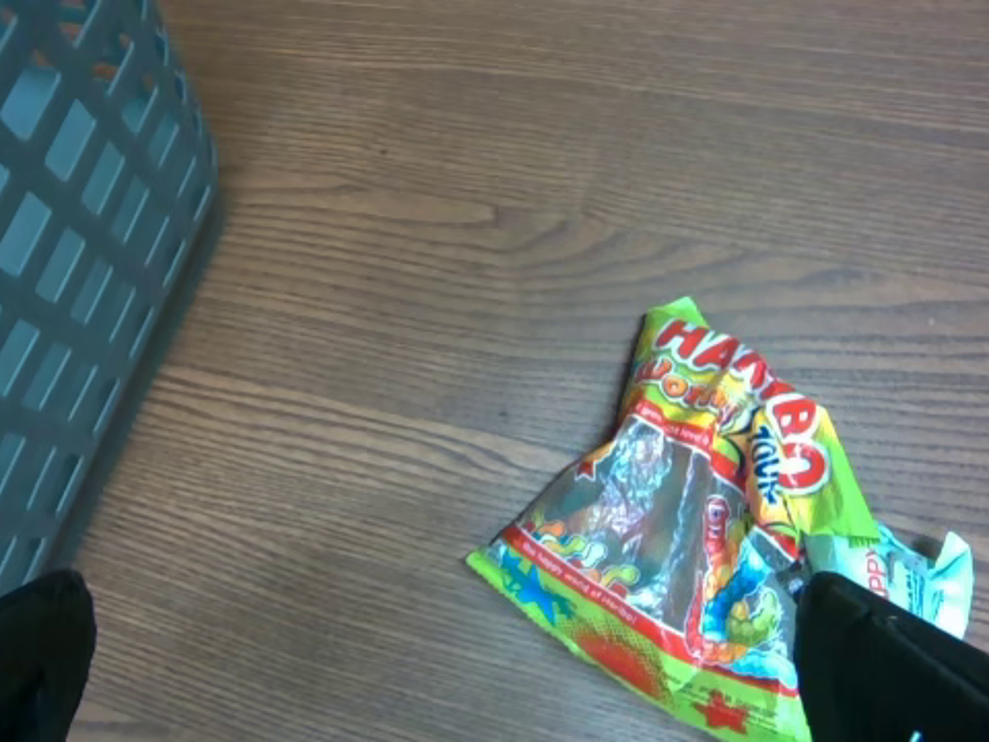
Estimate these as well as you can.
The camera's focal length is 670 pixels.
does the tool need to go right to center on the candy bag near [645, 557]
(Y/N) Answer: Y
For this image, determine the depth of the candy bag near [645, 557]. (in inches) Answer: 10.5
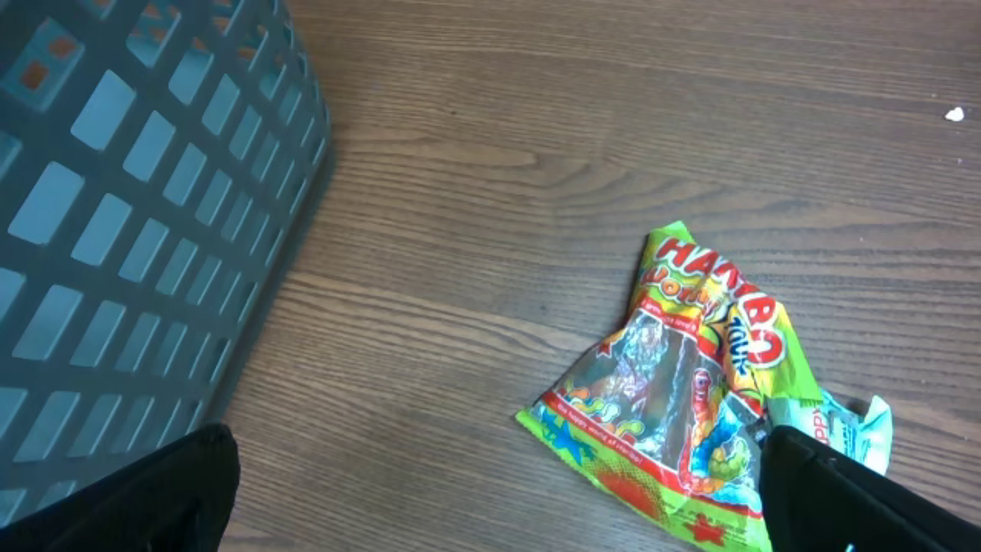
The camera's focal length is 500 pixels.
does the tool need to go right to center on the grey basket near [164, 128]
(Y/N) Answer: N
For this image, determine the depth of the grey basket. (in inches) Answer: 7.8
